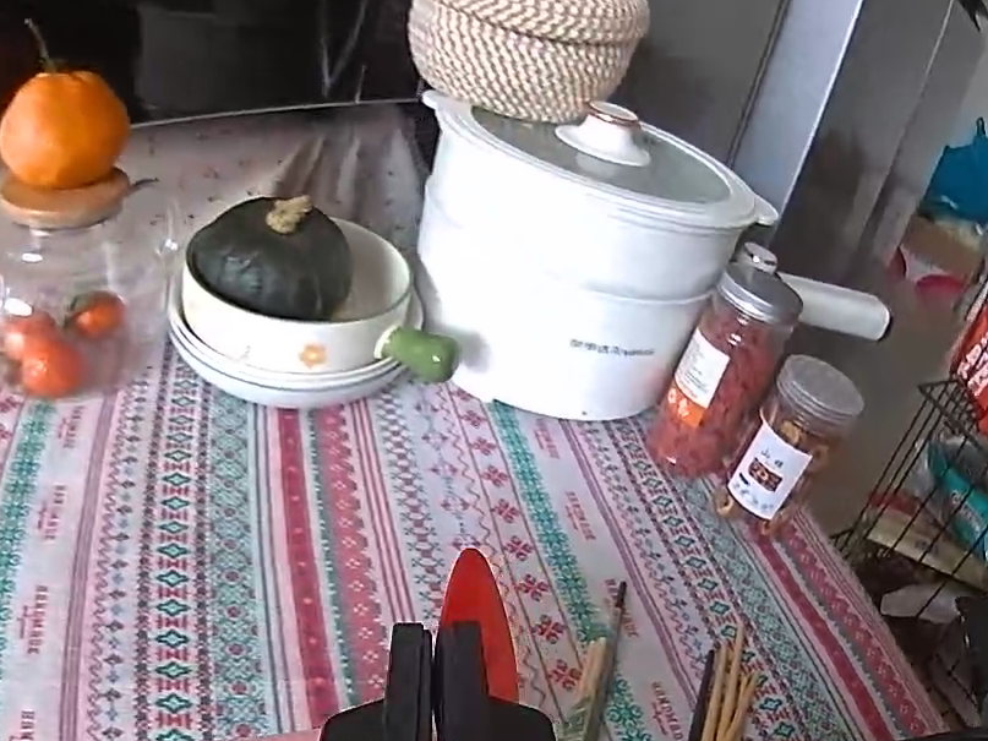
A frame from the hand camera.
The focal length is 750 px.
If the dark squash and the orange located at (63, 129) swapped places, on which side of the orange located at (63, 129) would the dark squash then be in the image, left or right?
left
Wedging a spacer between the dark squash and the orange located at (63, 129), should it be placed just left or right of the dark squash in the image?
left
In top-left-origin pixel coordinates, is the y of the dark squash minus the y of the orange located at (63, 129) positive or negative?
positive
